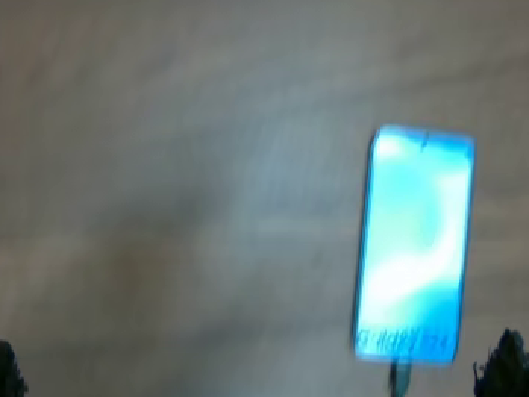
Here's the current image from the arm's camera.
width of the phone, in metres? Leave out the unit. 0.07
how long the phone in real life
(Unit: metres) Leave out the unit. 0.16
